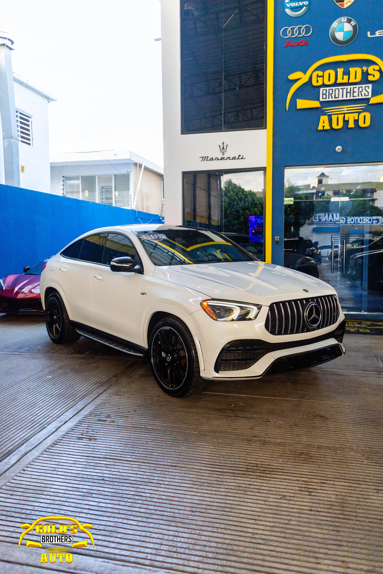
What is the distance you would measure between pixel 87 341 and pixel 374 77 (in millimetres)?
6914

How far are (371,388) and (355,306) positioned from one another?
4579 millimetres

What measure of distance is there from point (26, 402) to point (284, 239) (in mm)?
6055

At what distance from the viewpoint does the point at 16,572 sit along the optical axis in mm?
2061

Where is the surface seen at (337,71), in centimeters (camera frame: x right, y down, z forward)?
(272, -402, 810)

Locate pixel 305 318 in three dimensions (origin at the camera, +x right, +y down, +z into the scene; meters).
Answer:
(1.02, 0.28, 3.90)

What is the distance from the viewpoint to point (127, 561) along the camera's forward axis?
211 centimetres

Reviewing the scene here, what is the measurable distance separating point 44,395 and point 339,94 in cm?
733

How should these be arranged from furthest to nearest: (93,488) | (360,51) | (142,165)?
(142,165) > (360,51) > (93,488)

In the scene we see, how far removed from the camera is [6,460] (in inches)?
121

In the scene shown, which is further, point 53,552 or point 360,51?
point 360,51

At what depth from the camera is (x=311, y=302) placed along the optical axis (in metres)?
4.00

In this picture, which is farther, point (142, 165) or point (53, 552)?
point (142, 165)

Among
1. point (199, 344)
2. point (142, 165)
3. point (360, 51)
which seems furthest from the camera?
point (142, 165)

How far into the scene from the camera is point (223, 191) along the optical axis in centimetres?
904

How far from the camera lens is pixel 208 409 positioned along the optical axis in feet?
12.8

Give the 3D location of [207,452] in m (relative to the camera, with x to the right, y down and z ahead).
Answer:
(0.12, 1.21, 3.15)

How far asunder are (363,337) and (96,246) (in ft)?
14.1

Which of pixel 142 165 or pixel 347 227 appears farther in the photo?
pixel 142 165

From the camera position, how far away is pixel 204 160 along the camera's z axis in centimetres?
908

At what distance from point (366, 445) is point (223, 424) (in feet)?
3.61

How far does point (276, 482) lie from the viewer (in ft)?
9.08

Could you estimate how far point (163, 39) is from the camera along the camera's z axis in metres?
9.16
